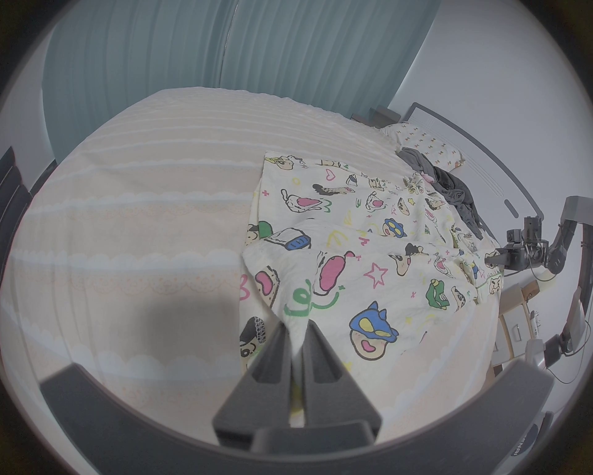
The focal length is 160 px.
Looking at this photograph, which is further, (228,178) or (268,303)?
(228,178)

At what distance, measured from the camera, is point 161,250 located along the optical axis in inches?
4.29

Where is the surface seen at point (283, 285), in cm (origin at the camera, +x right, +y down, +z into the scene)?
(-0.7, 2.8, 9.1)

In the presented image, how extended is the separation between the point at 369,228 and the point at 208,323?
7.83 inches

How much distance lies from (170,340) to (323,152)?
39.2 cm

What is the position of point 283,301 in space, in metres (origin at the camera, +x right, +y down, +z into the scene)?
(-0.007, 0.035, 0.084)

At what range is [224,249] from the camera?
129mm

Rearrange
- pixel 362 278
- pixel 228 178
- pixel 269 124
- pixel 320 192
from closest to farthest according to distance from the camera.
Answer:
pixel 362 278
pixel 228 178
pixel 320 192
pixel 269 124

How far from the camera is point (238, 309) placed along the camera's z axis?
0.103 metres

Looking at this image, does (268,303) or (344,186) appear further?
(344,186)

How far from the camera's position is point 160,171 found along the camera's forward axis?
160mm

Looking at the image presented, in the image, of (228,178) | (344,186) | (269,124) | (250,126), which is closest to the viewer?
(228,178)

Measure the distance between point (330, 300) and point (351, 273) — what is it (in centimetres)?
3.1

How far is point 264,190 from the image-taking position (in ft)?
0.572

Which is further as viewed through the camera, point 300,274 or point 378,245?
point 378,245

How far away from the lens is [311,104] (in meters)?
1.125

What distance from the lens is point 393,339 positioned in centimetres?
10.4

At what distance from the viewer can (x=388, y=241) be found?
0.157 m

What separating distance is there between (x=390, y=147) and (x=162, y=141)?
103.5 cm

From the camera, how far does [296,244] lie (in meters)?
0.114

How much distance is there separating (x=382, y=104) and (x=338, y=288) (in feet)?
7.023

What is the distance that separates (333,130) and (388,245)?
550 mm

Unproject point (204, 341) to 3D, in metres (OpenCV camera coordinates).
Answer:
(-0.058, 0.067, 0.083)
